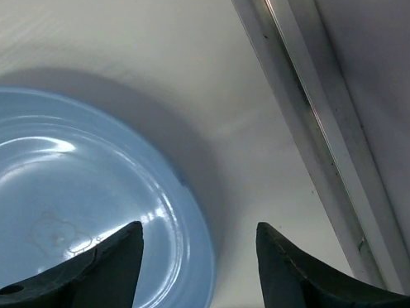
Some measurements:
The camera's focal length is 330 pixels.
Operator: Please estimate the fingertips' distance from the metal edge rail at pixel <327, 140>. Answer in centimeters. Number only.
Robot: 10.1
